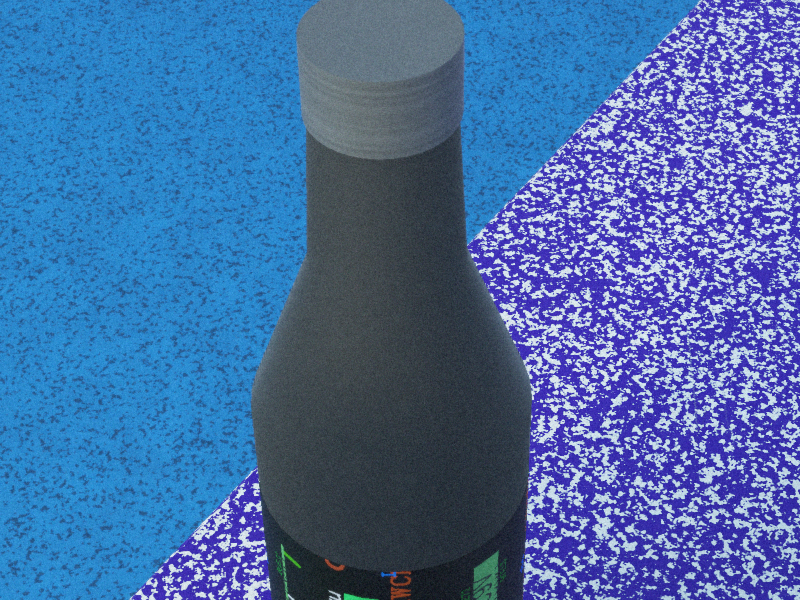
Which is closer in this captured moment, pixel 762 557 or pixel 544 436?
pixel 762 557

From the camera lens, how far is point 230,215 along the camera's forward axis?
2.086m

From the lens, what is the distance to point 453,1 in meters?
2.396

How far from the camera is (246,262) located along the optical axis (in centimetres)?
202.7

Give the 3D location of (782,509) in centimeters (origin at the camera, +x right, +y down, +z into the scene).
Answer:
(11.4, 6.3, 53.7)

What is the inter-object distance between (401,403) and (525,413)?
0.115 ft

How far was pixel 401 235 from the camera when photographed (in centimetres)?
33.4

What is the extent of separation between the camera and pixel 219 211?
6.863ft

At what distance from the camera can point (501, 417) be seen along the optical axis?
36.8cm

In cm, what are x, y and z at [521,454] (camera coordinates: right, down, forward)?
(2.6, 3.3, 38.0)

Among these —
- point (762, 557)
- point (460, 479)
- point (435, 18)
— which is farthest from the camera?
point (762, 557)

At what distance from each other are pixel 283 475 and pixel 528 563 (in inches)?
6.64

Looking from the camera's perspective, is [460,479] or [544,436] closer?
[460,479]

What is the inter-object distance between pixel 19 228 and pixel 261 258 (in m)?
0.288

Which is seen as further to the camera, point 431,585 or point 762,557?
point 762,557

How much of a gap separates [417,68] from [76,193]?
1850 mm

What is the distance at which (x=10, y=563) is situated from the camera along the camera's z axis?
172.1cm

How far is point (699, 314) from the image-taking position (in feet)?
1.965

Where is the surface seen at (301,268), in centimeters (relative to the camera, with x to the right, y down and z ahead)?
(-2.0, -0.6, 36.1)

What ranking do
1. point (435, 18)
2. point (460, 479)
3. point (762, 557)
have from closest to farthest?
1. point (435, 18)
2. point (460, 479)
3. point (762, 557)

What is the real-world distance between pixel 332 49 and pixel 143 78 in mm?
2005

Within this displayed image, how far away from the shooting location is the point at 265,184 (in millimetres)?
2126

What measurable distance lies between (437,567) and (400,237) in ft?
0.269
